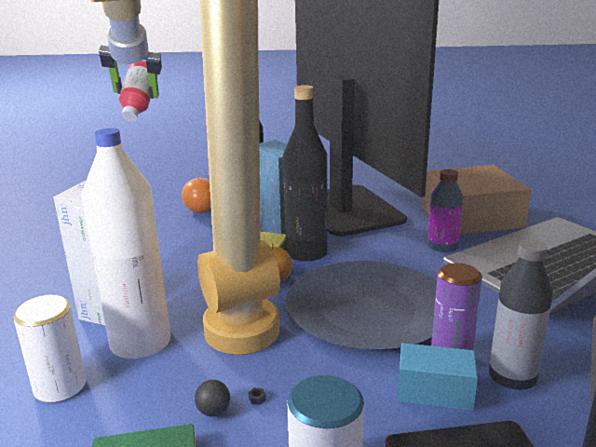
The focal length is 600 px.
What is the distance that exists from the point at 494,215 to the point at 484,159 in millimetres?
433

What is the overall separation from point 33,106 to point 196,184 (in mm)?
1330

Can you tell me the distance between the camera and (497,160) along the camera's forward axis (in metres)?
1.532

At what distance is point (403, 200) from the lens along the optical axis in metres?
1.309

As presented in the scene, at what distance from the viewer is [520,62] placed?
8.951 feet

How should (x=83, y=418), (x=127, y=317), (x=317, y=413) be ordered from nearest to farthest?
(x=317, y=413) → (x=83, y=418) → (x=127, y=317)

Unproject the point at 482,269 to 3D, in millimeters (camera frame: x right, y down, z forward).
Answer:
(305, 76, 1003)

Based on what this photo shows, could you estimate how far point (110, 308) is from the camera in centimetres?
79.0

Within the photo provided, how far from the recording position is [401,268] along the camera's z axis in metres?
1.002

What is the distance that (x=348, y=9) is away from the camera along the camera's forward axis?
3.612ft

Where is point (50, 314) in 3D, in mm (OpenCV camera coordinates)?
(-295, 108, 700)

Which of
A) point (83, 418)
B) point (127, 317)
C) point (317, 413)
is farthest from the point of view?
point (127, 317)

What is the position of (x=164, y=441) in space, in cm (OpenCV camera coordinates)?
(-14.5, 23.7, 64.2)

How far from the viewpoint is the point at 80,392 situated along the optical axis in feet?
2.478

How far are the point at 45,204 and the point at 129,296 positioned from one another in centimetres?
67.9

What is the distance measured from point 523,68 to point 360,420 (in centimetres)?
238.7

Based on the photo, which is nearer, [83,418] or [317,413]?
[317,413]

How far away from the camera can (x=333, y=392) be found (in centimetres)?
58.7

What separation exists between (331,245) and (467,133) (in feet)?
2.690

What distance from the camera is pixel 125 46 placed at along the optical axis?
103.6 cm

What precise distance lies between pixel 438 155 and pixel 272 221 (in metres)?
0.627
